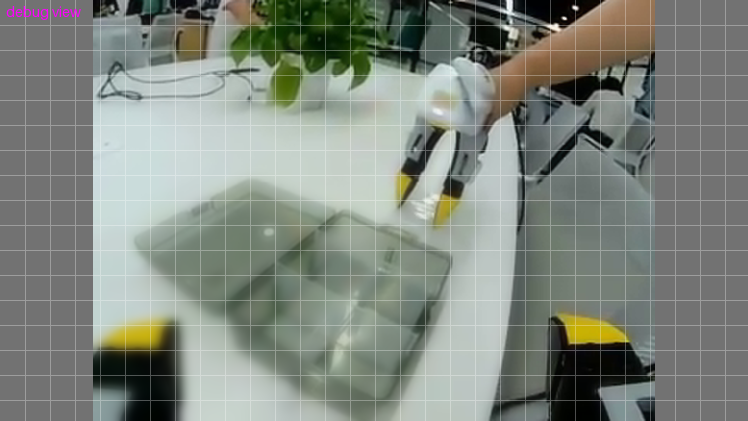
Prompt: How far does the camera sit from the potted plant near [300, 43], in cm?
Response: 58.9 cm

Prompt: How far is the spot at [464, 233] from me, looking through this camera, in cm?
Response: 41.4 cm

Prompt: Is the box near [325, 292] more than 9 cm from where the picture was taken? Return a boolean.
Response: True

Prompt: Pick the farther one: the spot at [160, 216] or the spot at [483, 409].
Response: The spot at [160, 216]

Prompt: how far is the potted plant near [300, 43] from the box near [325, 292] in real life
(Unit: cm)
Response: 55.4 cm

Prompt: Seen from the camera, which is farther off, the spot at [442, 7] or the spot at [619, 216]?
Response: The spot at [442, 7]

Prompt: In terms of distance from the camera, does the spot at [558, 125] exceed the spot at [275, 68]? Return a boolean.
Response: True

